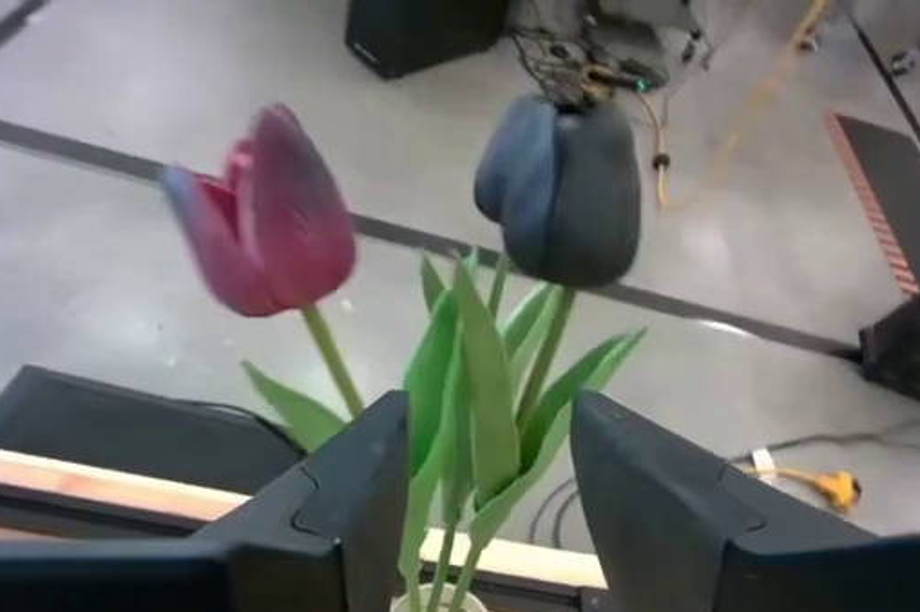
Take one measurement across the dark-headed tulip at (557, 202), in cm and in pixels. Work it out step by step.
Physical size ≈ 4.3 cm
Edge pixels: (557, 109), (557, 283)
Apparent size = 283 - 109 = 174 px
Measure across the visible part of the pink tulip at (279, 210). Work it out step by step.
Physical size ≈ 3.6 cm
Edge pixels: (193, 254), (336, 183)
Apparent size = sqrt((336 - 193)^2 + (254 - 183)^2) = 160 px
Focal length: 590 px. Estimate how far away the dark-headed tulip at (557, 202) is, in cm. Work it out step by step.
Depth = focal length * physical size / apparent size = 590 * 4.3 / 174 = 14.6 cm
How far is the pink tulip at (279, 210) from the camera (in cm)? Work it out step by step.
Depth = focal length * physical size / apparent size = 590 * 3.6 / 160 = 13.3 cm
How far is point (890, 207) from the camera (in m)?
2.383
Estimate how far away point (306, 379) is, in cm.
135.1
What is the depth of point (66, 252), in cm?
138.7
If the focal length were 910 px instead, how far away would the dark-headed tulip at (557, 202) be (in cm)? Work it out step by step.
Depth = focal length * physical size / apparent size = 910 * 4.3 / 174 = 22.5 cm
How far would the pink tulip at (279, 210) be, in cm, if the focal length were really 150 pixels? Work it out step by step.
Depth = focal length * physical size / apparent size = 150 * 3.6 / 160 = 3.4 cm
